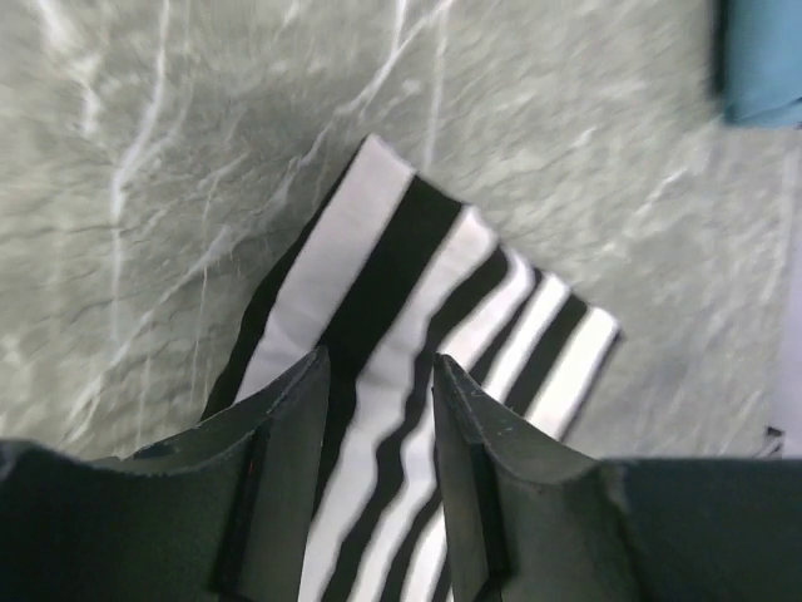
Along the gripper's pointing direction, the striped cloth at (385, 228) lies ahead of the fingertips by 0.036 m.
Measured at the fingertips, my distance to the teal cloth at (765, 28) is 0.277 m.
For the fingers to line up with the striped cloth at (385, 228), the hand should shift 0.001 m right.
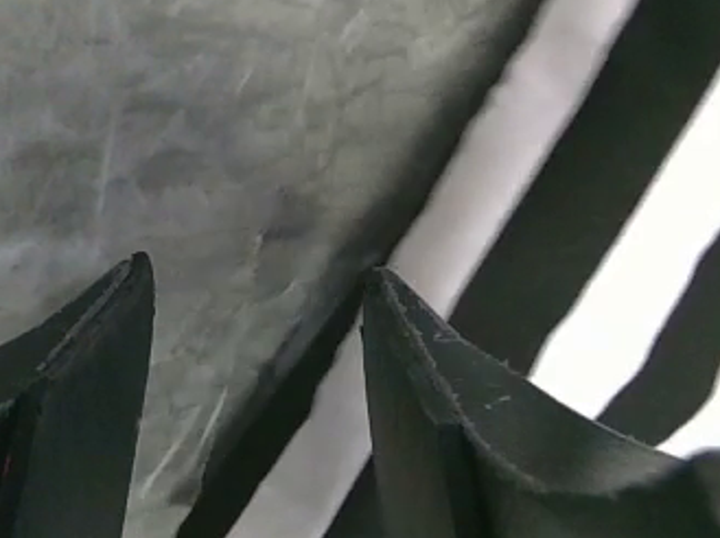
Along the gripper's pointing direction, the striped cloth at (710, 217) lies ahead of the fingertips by 0.029 m.
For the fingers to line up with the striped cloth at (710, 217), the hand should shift 0.094 m right.
